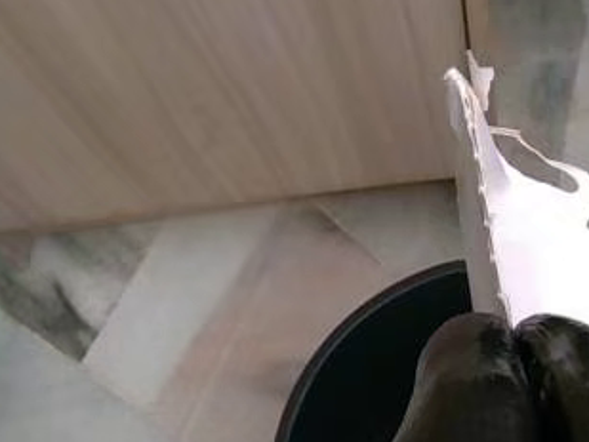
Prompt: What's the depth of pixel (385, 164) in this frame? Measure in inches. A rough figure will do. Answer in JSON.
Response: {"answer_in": 29}

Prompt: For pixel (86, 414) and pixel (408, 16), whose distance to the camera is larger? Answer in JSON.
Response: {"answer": "pixel (86, 414)"}

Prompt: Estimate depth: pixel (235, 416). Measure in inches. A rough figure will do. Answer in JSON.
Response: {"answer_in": 31}

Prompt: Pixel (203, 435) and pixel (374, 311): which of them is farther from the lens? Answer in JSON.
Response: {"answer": "pixel (203, 435)"}

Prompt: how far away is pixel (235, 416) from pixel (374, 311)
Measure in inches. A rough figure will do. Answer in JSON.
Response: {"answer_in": 14}

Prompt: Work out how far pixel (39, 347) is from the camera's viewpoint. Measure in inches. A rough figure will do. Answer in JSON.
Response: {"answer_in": 36}

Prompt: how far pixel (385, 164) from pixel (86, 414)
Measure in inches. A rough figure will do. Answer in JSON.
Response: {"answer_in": 16}

